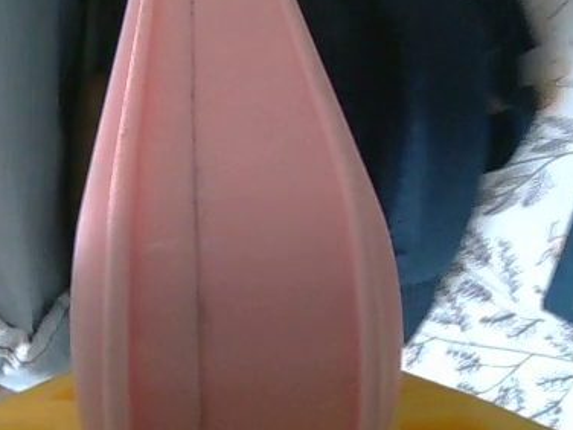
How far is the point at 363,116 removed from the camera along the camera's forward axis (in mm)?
160

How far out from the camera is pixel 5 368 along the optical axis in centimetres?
24.0

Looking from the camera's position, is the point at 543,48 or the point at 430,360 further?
the point at 430,360

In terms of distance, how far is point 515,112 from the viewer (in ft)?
0.816

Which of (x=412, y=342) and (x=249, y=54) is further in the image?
(x=412, y=342)

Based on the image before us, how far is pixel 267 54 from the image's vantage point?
0.240ft

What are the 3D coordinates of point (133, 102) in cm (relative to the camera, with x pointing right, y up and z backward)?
(-1.7, 1.2, -6.4)

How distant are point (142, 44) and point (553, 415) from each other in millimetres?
237

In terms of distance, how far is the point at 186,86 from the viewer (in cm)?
6.7

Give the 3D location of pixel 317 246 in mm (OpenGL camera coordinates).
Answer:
(3, -3, -60)

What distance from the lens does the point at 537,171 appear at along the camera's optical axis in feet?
0.818

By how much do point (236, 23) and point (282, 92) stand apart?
0.048 ft

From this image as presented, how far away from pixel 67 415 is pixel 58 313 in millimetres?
190

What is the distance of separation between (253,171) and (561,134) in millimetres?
211

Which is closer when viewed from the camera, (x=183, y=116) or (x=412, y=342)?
(x=183, y=116)

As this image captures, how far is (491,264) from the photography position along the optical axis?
0.269m

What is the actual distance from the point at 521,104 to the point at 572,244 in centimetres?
6.0

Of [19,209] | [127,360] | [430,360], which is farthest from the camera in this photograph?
[430,360]

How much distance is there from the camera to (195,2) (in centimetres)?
7.9

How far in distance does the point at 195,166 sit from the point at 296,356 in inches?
0.83

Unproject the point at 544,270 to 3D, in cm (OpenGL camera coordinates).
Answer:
(10.1, -2.1, -25.0)

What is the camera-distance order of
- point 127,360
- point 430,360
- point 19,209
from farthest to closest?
point 430,360
point 19,209
point 127,360

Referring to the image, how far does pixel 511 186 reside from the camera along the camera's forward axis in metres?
0.259
